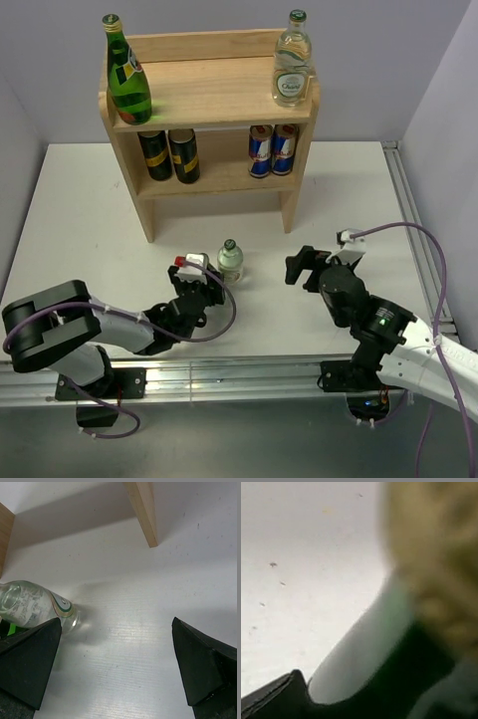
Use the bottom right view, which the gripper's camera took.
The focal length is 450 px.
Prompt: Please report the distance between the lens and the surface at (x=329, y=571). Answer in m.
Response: I'd say 0.236 m.

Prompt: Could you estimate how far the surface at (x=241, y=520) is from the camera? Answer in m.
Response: 0.250 m from the camera.

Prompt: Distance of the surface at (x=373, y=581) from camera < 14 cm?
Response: No.

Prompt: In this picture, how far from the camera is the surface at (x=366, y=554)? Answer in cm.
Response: Somewhere near 24.2 cm.

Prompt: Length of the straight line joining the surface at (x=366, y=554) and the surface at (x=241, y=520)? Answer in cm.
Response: It's about 6.8 cm.

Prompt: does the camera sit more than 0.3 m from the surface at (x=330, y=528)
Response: No.

